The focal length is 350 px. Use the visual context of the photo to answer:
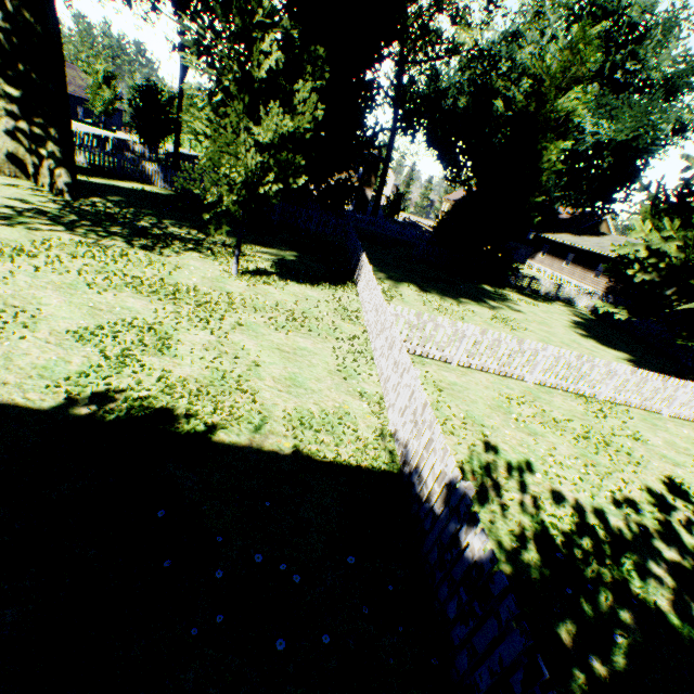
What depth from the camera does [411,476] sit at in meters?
5.06

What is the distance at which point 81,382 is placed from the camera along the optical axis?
17.6 ft

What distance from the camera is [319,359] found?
8125mm

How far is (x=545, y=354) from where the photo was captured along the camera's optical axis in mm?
9984

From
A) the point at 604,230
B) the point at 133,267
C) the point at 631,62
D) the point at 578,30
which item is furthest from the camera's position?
the point at 604,230

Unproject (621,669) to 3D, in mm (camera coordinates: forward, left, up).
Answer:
(3811, -3019, -3543)

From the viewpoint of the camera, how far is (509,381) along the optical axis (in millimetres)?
10203

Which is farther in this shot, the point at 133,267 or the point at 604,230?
the point at 604,230

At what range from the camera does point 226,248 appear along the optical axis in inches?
593

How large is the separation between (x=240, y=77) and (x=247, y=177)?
9.40 ft

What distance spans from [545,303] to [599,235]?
23.8 meters

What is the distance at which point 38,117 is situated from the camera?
1383 cm

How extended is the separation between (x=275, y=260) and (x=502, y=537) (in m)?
13.6

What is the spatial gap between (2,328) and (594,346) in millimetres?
21518

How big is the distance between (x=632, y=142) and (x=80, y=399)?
45.3 metres

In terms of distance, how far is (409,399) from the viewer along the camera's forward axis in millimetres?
5840

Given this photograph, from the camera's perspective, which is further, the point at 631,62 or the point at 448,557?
the point at 631,62

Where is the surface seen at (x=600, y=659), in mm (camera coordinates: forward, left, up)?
(3838, -2800, -3460)

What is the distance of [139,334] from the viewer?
6867 millimetres

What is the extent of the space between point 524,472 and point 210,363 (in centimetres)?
630

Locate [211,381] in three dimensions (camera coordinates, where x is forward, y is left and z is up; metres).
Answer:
(6.20, 2.41, -0.61)

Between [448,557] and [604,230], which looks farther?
[604,230]

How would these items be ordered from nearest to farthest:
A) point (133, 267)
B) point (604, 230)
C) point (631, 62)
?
point (133, 267)
point (631, 62)
point (604, 230)
